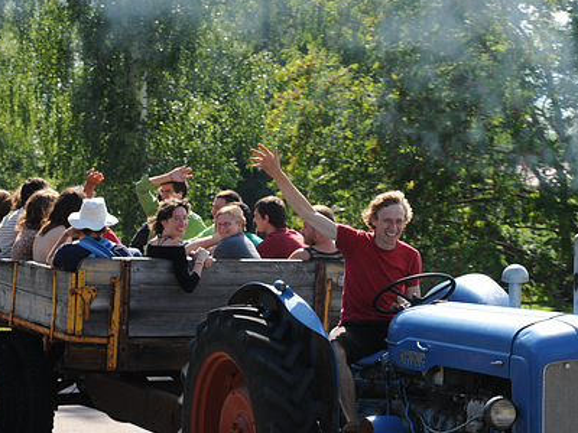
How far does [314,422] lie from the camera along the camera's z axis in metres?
5.58

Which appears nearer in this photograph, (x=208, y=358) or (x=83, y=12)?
(x=208, y=358)

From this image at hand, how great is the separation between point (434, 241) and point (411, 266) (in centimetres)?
779

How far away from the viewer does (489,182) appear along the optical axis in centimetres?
1344

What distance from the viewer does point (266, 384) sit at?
5.59m

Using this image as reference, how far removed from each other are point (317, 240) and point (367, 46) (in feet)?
19.7

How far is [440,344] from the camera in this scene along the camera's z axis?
5393mm

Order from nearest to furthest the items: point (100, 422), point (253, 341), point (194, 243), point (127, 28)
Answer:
point (253, 341)
point (194, 243)
point (100, 422)
point (127, 28)

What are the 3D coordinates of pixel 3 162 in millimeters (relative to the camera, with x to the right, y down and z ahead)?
(-9558, -1812, 41260)

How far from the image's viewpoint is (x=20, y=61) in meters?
31.6

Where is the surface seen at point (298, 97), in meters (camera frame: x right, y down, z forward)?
(0.12, -1.50, 15.26)

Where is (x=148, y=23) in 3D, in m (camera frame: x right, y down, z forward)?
(-2.79, -3.83, 24.26)

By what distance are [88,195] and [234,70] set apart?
2035cm

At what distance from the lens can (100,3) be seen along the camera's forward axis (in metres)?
24.3

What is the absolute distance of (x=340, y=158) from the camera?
14.4 meters

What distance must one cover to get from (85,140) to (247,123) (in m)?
5.92

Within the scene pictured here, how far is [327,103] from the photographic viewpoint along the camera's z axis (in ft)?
47.6

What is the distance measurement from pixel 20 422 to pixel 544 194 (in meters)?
6.83

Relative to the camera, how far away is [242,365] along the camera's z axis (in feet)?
19.1

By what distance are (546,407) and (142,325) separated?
3133 mm

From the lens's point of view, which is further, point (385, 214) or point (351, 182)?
point (351, 182)

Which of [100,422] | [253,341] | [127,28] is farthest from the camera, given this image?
[127,28]

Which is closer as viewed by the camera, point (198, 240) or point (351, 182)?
point (198, 240)
